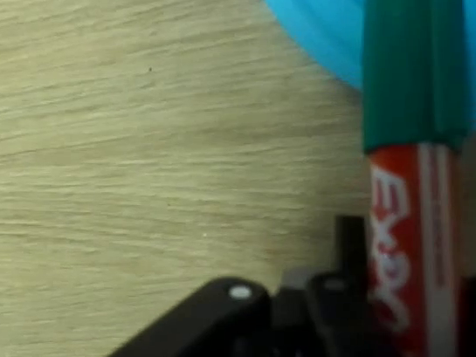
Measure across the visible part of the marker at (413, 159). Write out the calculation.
Actual size ≈ 1.8 cm
Edges: (369, 159), (458, 159)
Size in pixels = 458 − 369 = 89 px
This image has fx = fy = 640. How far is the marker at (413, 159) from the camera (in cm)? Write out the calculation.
Depth = focal length × actual size / size in pixels = 640 × 1.8 / 89 = 12.9 cm
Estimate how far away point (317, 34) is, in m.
0.143
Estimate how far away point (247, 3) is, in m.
0.219
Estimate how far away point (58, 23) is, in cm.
23.2
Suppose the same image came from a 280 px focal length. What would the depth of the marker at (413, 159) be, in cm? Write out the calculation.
Depth = focal length × actual size / size in pixels = 280 × 1.8 / 89 = 5.7 cm
